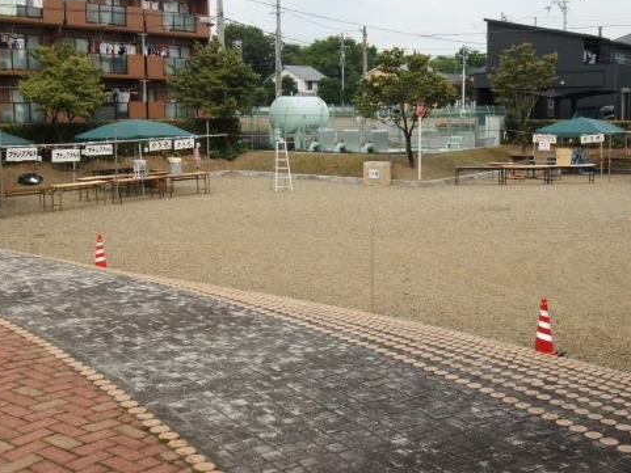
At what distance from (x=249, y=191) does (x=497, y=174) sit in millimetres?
12382

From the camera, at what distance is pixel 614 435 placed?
18.9 feet

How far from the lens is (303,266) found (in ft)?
46.8

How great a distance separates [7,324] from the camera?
28.2 feet

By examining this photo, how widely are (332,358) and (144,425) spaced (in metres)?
2.34

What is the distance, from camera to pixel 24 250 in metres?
16.2

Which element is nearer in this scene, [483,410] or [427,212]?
[483,410]

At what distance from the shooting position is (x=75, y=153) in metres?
23.2

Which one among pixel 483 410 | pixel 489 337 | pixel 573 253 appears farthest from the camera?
pixel 573 253

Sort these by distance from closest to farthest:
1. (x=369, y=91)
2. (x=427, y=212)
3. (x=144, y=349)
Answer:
1. (x=144, y=349)
2. (x=427, y=212)
3. (x=369, y=91)

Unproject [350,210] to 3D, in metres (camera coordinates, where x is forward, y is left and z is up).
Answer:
(22.34, -1.01, 0.75)

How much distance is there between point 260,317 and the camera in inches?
367

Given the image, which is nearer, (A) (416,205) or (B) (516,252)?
(B) (516,252)

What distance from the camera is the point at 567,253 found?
15.4 m

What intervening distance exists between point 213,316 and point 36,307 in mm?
2154

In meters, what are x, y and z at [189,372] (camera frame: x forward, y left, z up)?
(7.11, 1.12, -1.22)

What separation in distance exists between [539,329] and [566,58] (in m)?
41.7

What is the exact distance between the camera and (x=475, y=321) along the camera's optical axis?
10.3 metres

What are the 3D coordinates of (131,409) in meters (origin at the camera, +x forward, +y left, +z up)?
(6.08, 1.40, -1.32)

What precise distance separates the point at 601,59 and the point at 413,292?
40.2 metres

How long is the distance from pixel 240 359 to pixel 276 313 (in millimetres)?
2062

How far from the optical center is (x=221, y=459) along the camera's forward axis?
17.1ft

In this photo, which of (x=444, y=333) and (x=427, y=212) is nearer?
(x=444, y=333)
